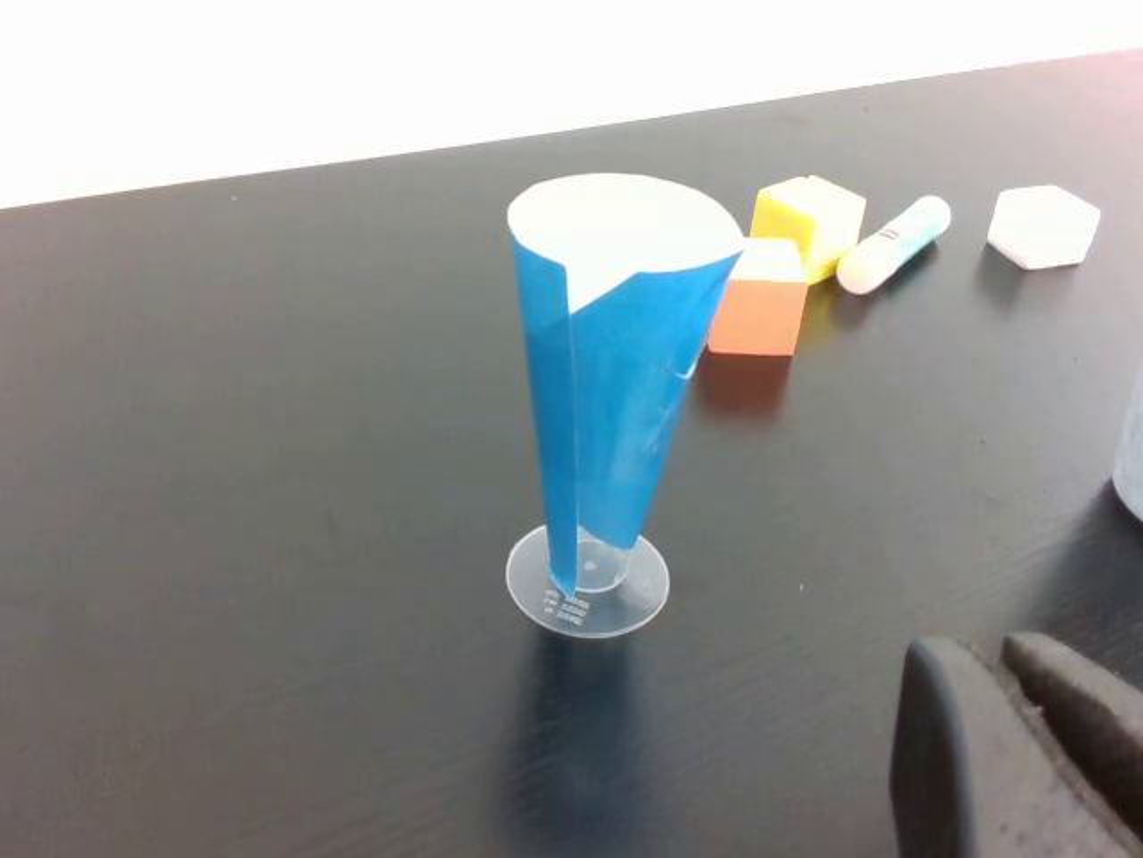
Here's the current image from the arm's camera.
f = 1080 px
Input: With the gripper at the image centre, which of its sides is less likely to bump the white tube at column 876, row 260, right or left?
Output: Left
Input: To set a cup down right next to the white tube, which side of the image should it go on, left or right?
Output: Right
